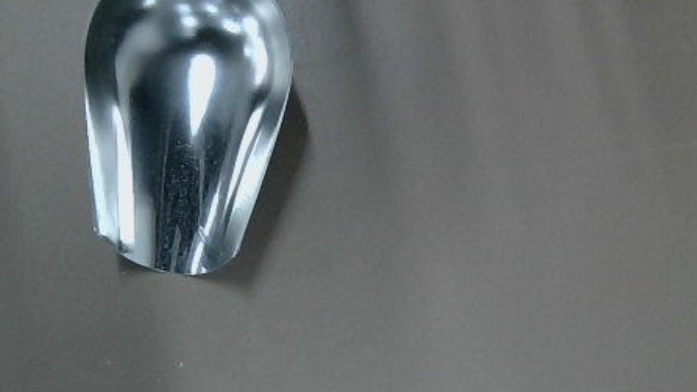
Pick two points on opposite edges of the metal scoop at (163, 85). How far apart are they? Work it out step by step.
Actual size ≈ 9.5 cm
Edges: (84, 85), (290, 85)
Apparent size = 290 - 84 = 206 px
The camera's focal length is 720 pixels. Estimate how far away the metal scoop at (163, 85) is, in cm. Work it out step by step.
Distance = focal length × actual size / apparent size = 720 × 9.5 / 206 = 33.2 cm
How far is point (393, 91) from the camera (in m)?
0.370
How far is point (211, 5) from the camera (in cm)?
32.7
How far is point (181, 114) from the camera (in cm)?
33.6
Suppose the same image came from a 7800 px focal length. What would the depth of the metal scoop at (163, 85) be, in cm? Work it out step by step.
Distance = focal length × actual size / apparent size = 7800 × 9.5 / 206 = 359.7 cm
